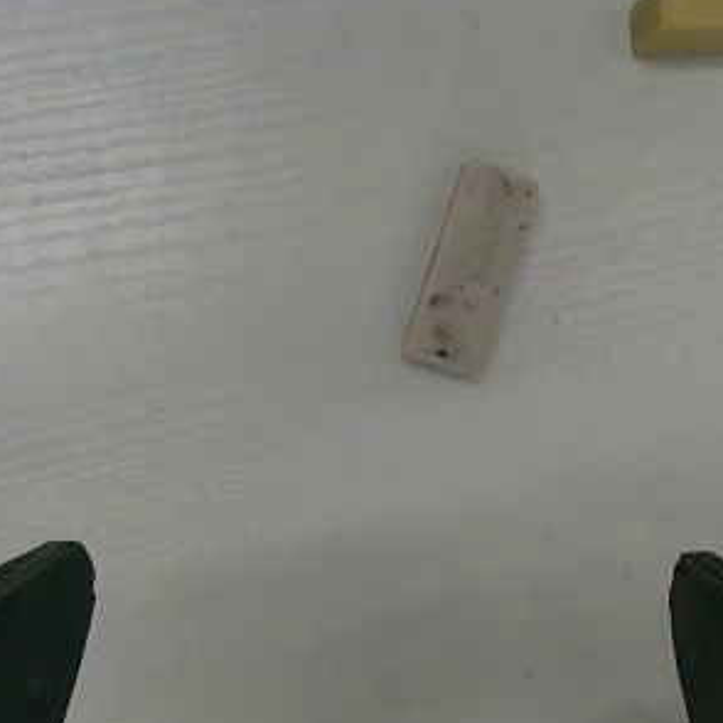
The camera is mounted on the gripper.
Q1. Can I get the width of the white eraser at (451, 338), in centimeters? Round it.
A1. 2 cm wide.

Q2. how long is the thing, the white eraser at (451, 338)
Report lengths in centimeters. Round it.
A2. It's about 5 cm long.

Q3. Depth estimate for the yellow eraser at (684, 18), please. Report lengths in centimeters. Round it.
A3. I'd estimate 24 cm.

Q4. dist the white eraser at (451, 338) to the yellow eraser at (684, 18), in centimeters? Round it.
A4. I get 10 cm.

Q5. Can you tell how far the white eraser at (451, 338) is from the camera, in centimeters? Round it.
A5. It's about 25 cm away.

